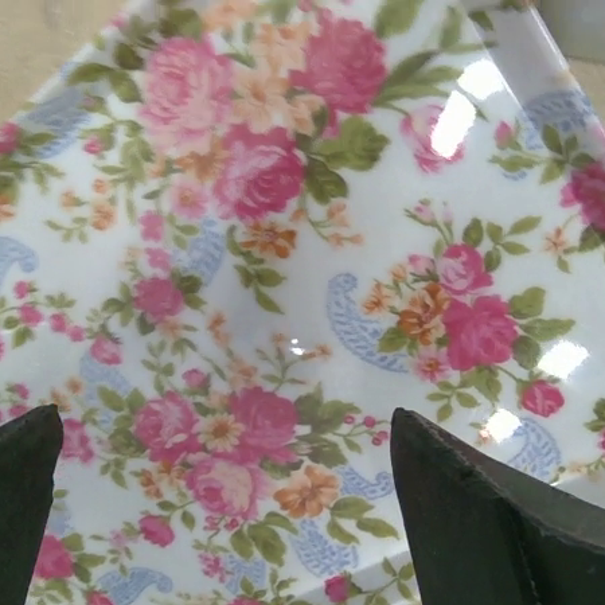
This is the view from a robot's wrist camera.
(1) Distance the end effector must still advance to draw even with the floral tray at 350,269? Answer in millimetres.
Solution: 57 millimetres
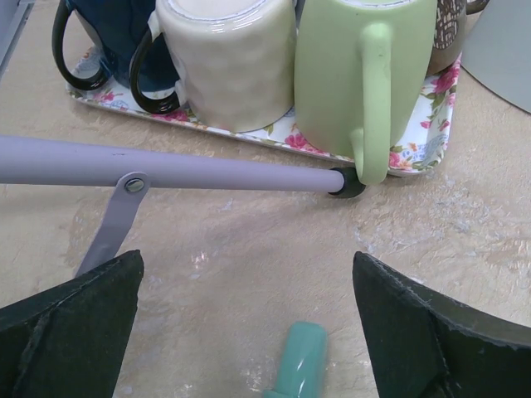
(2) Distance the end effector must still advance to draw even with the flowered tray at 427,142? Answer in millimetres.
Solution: 111 millimetres
